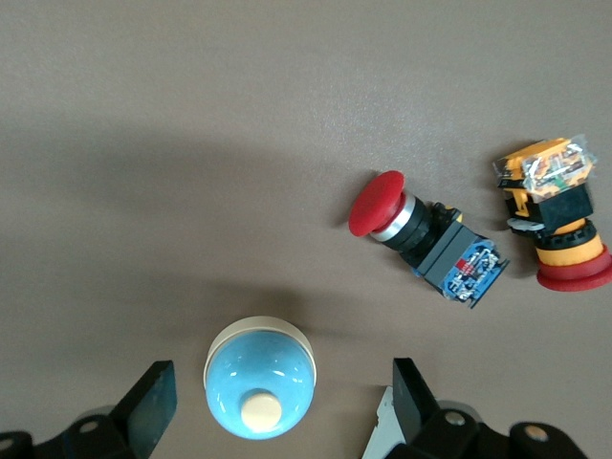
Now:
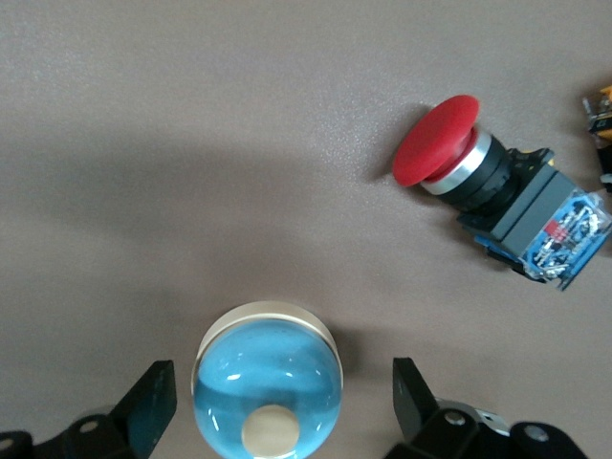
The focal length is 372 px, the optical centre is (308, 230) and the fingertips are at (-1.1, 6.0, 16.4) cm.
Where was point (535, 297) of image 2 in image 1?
[454, 311]
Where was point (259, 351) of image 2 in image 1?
[253, 355]
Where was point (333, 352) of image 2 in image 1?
[308, 356]
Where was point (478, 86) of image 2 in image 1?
[414, 154]
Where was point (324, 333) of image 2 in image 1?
[303, 340]
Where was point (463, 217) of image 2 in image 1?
[402, 254]
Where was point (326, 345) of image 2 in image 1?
[304, 351]
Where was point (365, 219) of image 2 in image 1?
[331, 255]
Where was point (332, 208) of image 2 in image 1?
[306, 247]
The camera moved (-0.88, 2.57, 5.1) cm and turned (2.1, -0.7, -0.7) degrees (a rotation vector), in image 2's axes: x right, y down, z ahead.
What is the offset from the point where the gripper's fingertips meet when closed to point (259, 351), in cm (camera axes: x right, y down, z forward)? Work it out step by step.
In image 1: (253, 355)
Lens distortion: small
Corrected for the turn = (253, 355) rotated by (-2.1, 0.7, 0.7) degrees = (255, 369)
Disparity in y = 369 - 351 = 18 px
Pixels from centre = 369 - 230 = 139 px
Depth = (focal length · move down - pixels from centre · move ahead) / disparity = (372 · 2.57 - 139 · 5.1) / 18 = (956.04 - 708.9) / 18 = 247.14 / 18 = 13.7 cm
Right of the camera = (x - centre x) · depth / focal length = (259 - 308) · 13.7 / 372 = -1.8 cm
Down from the camera = (y - centre y) · depth / focal length = (351 - 230) · 13.7 / 372 = 4.5 cm
Offset = (right, down, depth) - fingertips = (-1.8, 4.5, 13.7) - (-1.1, 6.0, 16.4) = (-0.7, -1.5, -2.7) cm
Between the fingers? no
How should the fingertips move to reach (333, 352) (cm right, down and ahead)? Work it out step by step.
In image 1: (308, 356)
Lens distortion: small
Corrected for the turn = (308, 356) rotated by (-2.1, 0.7, 0.7) degrees = (311, 371)
Disparity in x = 311 - 333 = -22 px
Pixels from centre = 311 - 308 = 3 px
Depth = (focal length · move right - pixels from centre · move ahead) / disparity = (372 · (-0.88) - 3 · 5.1) / (-22) = (-327.36 - 15.3) / (-22) = -342.66 / (-22) = 15.6 cm
Right of the camera = (x - centre x) · depth / focal length = (333 - 308) · 15.6 / 372 = 1.0 cm
Down from the camera = (y - centre y) · depth / focal length = (352 - 230) · 15.6 / 372 = 5.1 cm
Offset = (right, down, depth) - fingertips = (1.0, 5.1, 15.6) - (-1.1, 6.0, 16.4) = (2.1, -0.9, -0.8) cm
Between the fingers? maybe
